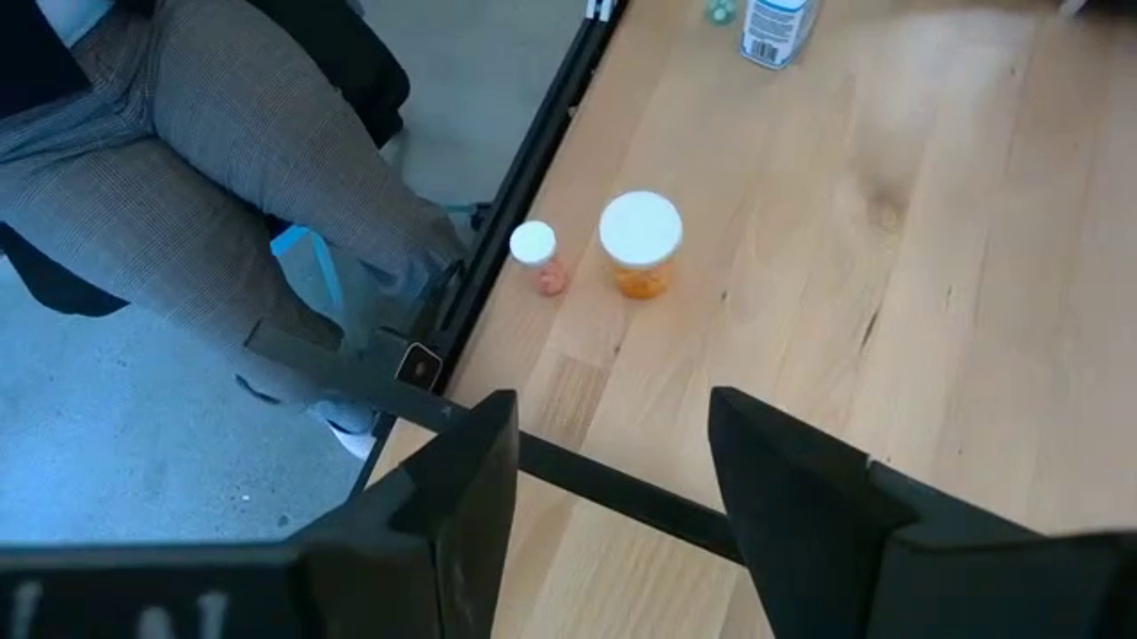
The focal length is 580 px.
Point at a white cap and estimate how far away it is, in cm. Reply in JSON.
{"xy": [642, 222], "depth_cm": 31.8}
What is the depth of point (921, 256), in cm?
35.5
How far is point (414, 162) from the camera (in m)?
1.448
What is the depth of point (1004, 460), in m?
0.311
